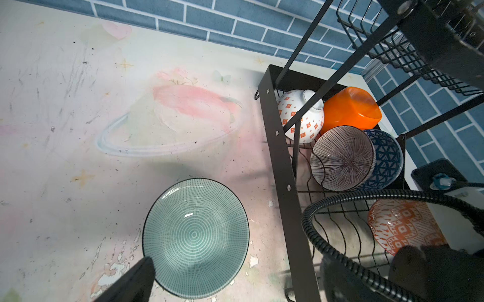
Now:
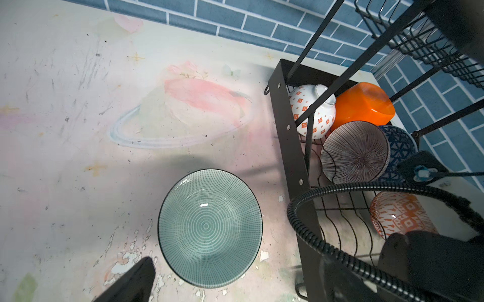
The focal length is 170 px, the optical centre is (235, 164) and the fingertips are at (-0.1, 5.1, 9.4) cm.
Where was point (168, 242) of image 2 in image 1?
[153, 254]
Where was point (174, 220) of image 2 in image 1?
[160, 230]
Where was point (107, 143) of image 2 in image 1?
[94, 153]
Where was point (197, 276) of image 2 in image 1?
[183, 287]
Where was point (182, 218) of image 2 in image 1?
[169, 227]
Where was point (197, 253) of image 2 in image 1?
[184, 262]
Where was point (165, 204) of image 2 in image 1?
[151, 216]
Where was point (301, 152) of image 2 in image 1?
[288, 158]
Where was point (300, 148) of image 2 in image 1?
[287, 154]
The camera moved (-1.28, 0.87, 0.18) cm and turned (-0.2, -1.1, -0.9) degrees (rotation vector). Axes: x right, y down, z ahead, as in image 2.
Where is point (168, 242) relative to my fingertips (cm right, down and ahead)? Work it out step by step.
Same point in image 1: (153, 254)
Lens distortion: small
With the camera's turn undone = (153, 254) rotated by (0.2, 1.1, 0.9) degrees = (156, 251)
Disparity in x = 156 - 168 = -12 px
Pixels from centre = 156 - 235 = -79 px
Depth = (focal length × move right - pixels from centre × move ahead) / disparity = (170 × (-1.28) - (-79) × 0.18) / (-12) = (-217.6 - (-14.22)) / (-12) = -203.38 / (-12) = 16.9 cm
Right of the camera ≈ -6.7 cm
Down from the camera ≈ 7.2 cm
Offset = (right, down, depth) - fingertips = (-6.7, 7.2, 16.9) - (-0.1, 5.1, 9.4) = (-6.6, 2.1, 7.5) cm
If I closed now, would that point be between the fingertips? no
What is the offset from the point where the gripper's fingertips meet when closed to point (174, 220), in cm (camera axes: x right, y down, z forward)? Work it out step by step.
Same point in image 1: (160, 230)
Lens distortion: small
With the camera's turn undone = (160, 230) rotated by (0.2, 1.1, 0.9) degrees = (163, 228)
Disparity in x = 163 - 174 = -11 px
Pixels from centre = 163 - 235 = -72 px
Depth = (focal length × move right - pixels from centre × move ahead) / disparity = (170 × (-1.28) - (-72) × 0.18) / (-11) = (-217.6 - (-12.96)) / (-11) = -204.64 / (-11) = 18.6 cm
Right of the camera ≈ -6.7 cm
Down from the camera ≈ 5.7 cm
Offset = (right, down, depth) - fingertips = (-6.7, 5.7, 18.6) - (-0.1, 5.1, 9.4) = (-6.6, 0.6, 9.2) cm
If I closed now, would that point be between the fingertips? no
